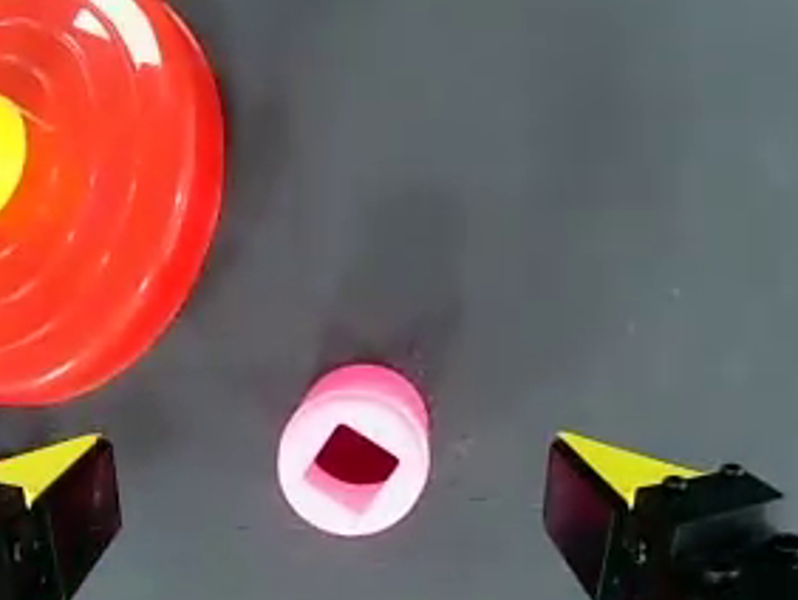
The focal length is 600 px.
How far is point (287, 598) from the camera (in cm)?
17.7
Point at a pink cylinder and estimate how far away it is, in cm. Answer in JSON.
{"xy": [357, 437], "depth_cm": 13.3}
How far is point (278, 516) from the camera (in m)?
0.181
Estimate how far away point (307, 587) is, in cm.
17.7
